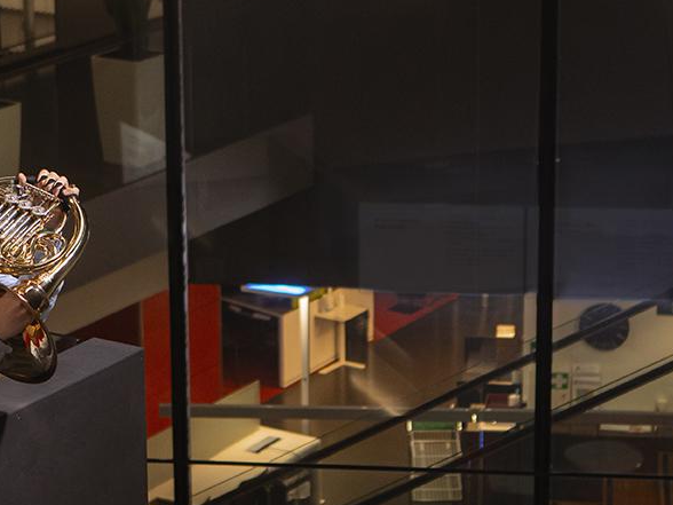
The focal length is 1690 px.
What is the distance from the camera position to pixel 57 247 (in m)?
2.99

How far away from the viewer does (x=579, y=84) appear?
6.03 metres

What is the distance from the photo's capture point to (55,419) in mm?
3219

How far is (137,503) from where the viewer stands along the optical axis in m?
3.59

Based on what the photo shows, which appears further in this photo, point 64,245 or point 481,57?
point 481,57

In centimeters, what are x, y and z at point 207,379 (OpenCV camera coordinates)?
(-50, 49, 651)

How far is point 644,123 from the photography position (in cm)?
604

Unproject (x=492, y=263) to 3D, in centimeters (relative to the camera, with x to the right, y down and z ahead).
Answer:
(57, 4, 627)

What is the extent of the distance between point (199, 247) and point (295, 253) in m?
0.36

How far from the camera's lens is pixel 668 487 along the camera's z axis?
21.2 ft

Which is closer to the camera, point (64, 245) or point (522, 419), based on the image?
point (64, 245)

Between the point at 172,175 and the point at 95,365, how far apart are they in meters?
2.98

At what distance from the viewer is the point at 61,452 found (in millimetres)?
3265

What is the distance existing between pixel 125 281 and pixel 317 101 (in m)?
1.00

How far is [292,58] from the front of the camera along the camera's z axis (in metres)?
6.16

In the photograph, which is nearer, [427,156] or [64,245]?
[64,245]

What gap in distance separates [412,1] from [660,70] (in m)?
0.90

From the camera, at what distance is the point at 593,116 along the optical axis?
606 cm

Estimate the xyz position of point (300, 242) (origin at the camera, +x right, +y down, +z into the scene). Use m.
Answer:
(-0.14, -0.04, 6.33)

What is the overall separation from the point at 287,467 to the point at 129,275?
0.97 metres

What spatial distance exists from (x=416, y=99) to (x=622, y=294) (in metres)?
1.04
